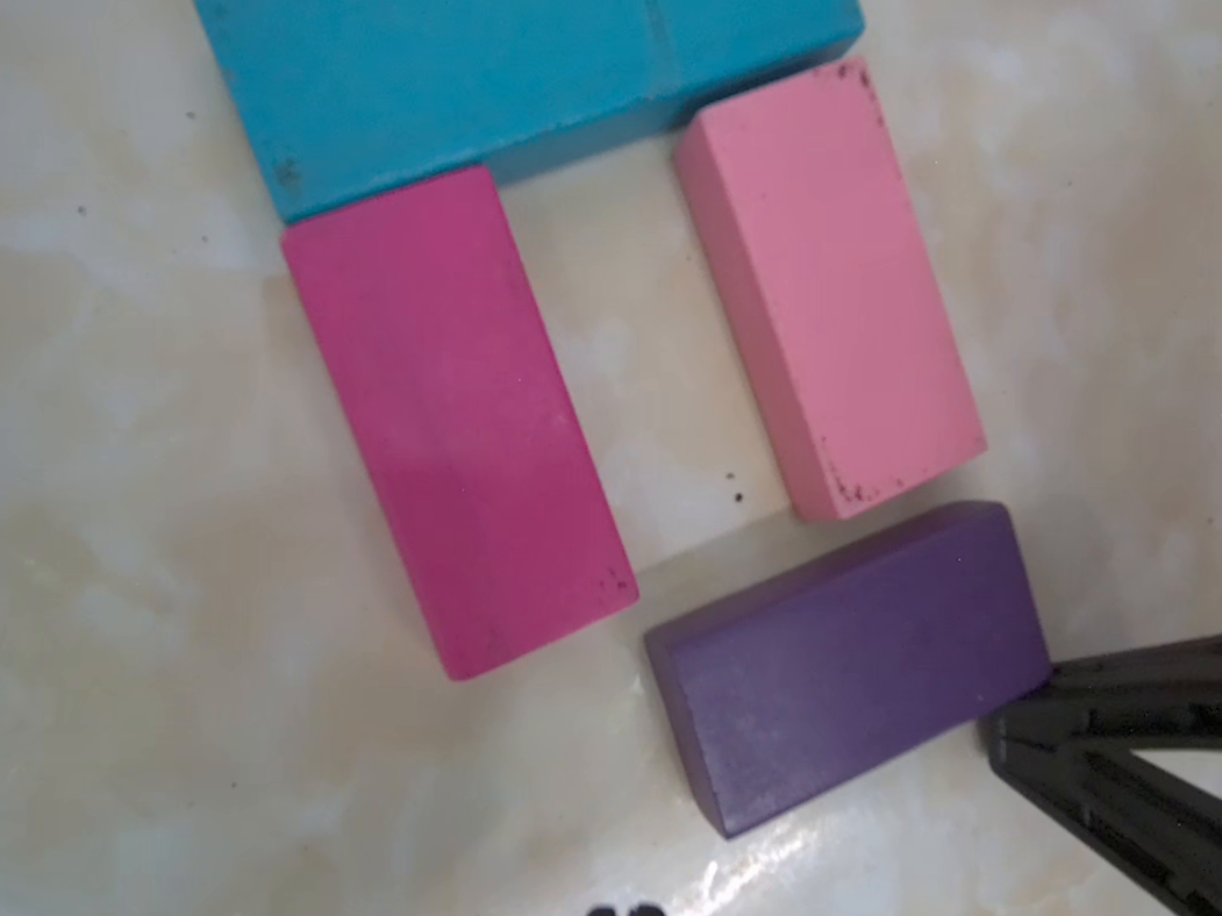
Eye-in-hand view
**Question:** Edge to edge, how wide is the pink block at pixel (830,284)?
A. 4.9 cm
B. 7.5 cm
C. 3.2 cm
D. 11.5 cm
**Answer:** C. 3.2 cm

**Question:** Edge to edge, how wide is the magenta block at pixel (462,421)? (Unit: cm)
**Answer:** 2.8 cm

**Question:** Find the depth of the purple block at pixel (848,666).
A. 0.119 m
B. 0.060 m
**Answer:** A. 0.119 m

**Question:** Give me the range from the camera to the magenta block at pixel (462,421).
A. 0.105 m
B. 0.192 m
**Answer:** A. 0.105 m

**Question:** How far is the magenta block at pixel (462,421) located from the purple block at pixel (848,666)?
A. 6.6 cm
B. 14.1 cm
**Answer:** A. 6.6 cm

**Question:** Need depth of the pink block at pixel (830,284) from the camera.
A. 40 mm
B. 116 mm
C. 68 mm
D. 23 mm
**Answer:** B. 116 mm

